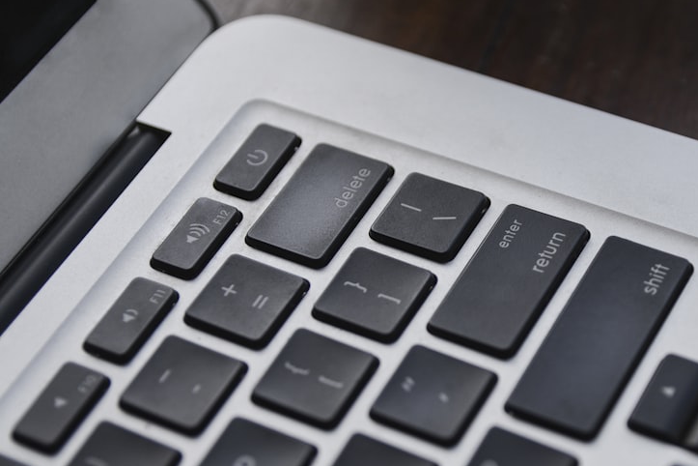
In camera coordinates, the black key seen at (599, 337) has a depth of 0.290 m.
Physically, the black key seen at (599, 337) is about 0.036 m in length.
